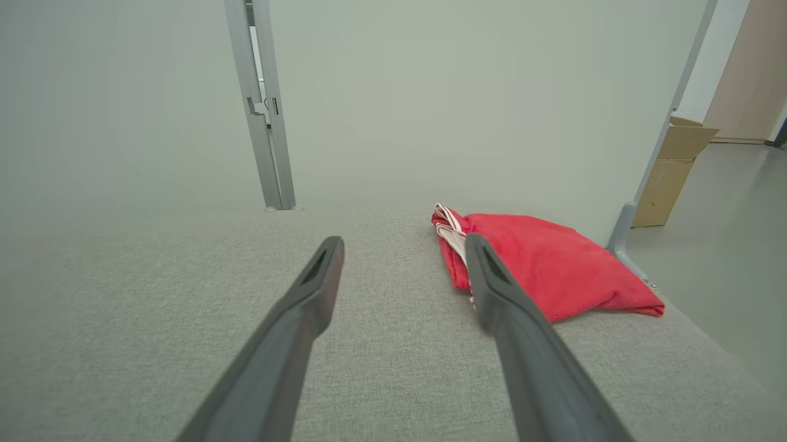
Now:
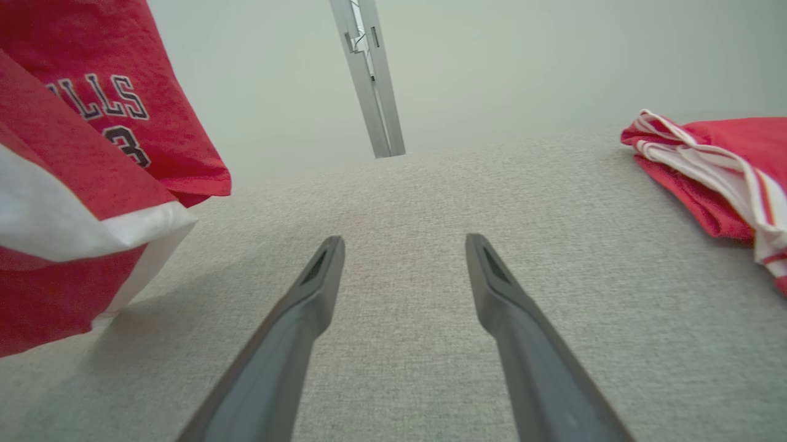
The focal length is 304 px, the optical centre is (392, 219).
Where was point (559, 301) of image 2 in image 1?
[351, 327]
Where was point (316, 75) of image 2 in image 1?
[216, 126]
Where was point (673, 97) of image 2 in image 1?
[501, 188]
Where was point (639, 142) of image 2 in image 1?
[437, 223]
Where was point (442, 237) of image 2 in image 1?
[287, 281]
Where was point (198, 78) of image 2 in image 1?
[86, 106]
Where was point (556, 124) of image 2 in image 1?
[421, 198]
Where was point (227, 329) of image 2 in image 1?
[76, 351]
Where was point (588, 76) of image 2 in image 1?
[443, 166]
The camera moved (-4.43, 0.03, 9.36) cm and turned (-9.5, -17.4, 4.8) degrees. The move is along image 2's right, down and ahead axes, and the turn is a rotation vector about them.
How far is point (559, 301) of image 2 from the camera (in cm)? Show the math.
Match in image 1: (351, 327)
Lens distortion: small
Corrected for the turn = (351, 327) rotated by (9.5, 17.4, -4.8) degrees = (451, 272)
Shift in x = 451 - 559 = -108 px
Pixels from centre = 451 - 392 = 59 px
Depth = (focal length * move right - pixels from centre * move ahead) / shift = (304 * (-4.43) - 59 * 9.36) / (-108) = (-1346.72 - 552.24) / (-108) = -1898.96 / (-108) = 17.6 cm
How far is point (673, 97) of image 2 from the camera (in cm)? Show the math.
Match in image 1: (501, 188)
Lens distortion: too large to triangulate
Estimated depth ≈ 57.0 cm
